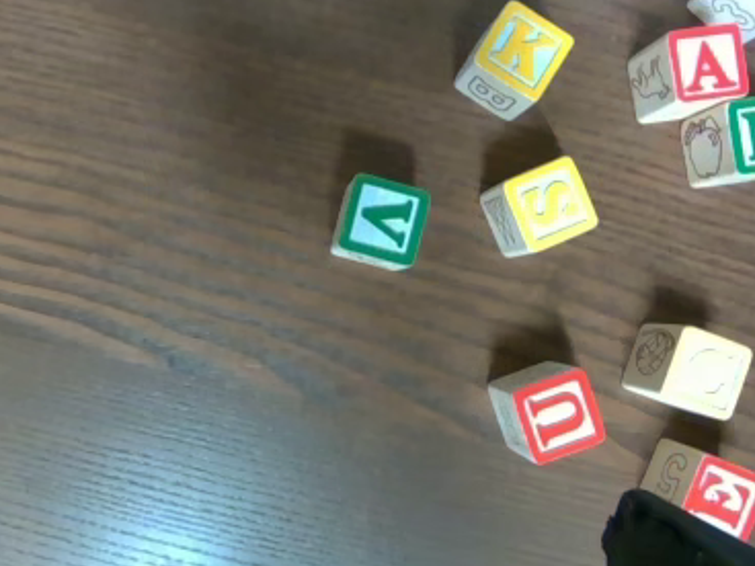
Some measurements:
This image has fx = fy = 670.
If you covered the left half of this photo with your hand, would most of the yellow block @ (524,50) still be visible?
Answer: yes
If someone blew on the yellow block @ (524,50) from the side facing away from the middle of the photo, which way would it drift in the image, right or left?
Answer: left
